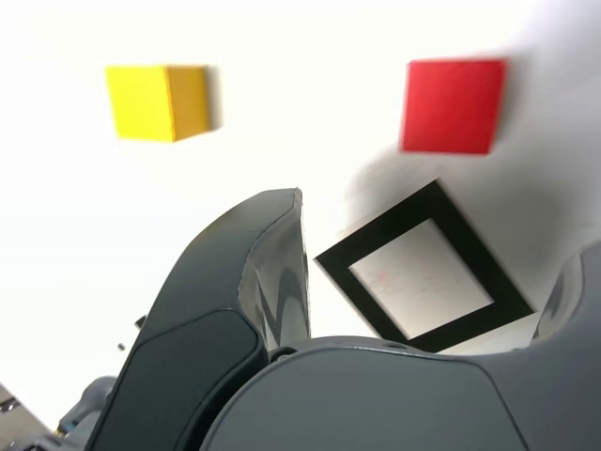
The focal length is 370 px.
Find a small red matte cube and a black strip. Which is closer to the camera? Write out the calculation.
Small red matte cube: at (454, 94), depth ≈ 16.7 cm
Black strip: at (430, 202), depth ≈ 21.8 cm
Depths: 16.7 < 21.8
Closer: small red matte cube
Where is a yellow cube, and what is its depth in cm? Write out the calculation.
Pixel: (160, 102)
Edges: (111, 104), (207, 103)
Span in the image = √((207 − 111)² + (104 − 103)²) = 96 px
True span ≈ 5.4 cm
Distance from the camera = focal length × true span / span in the image = 370 × 5.4 / 96 = 20.8 cm
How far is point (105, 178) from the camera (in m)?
0.281
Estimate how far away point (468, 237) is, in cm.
21.9
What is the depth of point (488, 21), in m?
0.175
